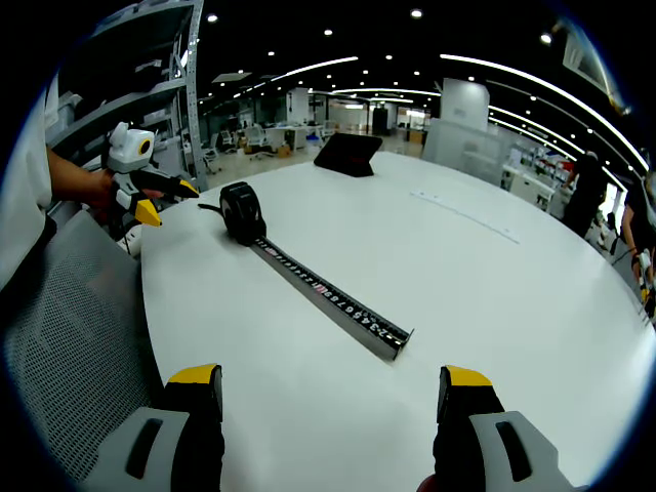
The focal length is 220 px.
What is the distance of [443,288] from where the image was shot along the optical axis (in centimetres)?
24.1

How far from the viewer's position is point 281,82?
4.382 meters

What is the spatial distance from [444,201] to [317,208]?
325 millimetres

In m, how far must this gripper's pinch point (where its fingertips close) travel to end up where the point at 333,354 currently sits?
0.053

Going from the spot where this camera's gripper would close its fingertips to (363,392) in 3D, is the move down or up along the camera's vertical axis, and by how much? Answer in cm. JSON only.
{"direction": "down", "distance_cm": 4.1}

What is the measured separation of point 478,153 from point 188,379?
1353 millimetres

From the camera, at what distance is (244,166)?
3497mm

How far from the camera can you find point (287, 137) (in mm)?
4288

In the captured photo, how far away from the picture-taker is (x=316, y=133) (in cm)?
461.9

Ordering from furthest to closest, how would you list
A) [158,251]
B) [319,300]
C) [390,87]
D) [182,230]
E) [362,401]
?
[390,87], [182,230], [158,251], [319,300], [362,401]

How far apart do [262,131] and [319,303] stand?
5214mm

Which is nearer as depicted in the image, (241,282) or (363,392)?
(363,392)

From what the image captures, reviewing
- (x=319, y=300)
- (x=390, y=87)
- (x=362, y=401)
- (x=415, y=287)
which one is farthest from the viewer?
(x=390, y=87)

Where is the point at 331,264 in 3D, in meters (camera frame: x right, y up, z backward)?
(0.001, -0.006, -0.271)

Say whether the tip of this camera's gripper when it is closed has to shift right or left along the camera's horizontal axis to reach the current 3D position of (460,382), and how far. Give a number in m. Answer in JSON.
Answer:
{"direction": "right", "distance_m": 0.055}

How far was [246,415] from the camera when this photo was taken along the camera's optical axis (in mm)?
124

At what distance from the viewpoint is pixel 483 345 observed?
0.563 feet

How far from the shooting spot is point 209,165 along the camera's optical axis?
372.1 cm

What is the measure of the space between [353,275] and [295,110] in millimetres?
6194

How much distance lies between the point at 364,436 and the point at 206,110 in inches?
251.75

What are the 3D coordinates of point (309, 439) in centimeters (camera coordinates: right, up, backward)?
(-1.5, -12.6, -11.4)

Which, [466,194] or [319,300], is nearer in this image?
[319,300]

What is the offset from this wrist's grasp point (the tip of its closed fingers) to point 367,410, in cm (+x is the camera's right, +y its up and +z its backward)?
(2.4, -5.1, -0.8)

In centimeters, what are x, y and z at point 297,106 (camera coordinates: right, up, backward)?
(-89.1, 419.2, -476.9)

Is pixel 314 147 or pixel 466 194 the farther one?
pixel 314 147

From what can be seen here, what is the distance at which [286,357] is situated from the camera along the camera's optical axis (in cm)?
17.0

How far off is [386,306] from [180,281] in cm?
25.9
